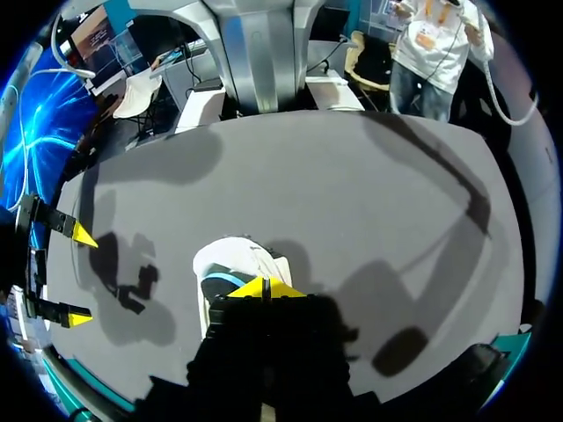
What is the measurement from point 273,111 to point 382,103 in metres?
1.340

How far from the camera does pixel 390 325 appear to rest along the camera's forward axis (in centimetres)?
18.1

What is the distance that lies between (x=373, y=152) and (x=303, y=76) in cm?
52.1

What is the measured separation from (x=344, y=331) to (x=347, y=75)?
5.609 ft

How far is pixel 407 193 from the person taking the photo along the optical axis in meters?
0.253

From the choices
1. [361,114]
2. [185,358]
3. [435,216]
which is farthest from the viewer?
[361,114]

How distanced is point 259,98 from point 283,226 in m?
0.539

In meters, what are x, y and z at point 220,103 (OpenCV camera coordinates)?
(-0.251, -0.488, 0.723)

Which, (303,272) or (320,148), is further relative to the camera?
(320,148)

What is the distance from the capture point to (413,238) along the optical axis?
22.4 cm

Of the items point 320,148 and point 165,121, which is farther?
point 165,121

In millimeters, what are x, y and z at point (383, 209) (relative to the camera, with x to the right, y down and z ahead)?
(162, -1, 247)

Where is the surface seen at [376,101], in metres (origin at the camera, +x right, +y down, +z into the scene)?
(0.903, -0.978, 1.283)

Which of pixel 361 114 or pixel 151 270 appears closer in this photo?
pixel 151 270

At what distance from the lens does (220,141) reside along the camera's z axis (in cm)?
32.4

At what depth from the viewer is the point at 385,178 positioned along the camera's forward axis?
0.877ft

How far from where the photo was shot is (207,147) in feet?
1.055

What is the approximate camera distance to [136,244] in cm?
25.5

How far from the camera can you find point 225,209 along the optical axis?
268 mm

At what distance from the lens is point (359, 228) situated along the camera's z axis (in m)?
0.240

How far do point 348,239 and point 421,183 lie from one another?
0.189 metres

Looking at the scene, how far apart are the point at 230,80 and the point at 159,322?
74.5cm

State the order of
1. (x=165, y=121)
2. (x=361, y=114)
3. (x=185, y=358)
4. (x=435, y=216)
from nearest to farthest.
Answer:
1. (x=185, y=358)
2. (x=435, y=216)
3. (x=361, y=114)
4. (x=165, y=121)
